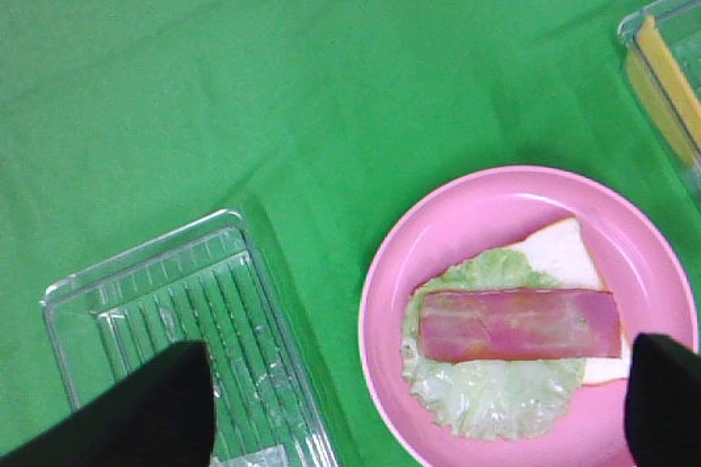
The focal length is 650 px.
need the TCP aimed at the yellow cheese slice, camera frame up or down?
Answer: That's a move up.
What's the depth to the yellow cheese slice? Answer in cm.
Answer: Estimated at 39.9 centimetres.
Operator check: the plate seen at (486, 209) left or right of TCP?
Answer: For the plate, it's right.
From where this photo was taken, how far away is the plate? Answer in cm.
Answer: The plate sits about 44.2 centimetres away.
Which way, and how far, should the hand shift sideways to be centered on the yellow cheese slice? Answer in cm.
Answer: Something like 15.3 centimetres to the right.
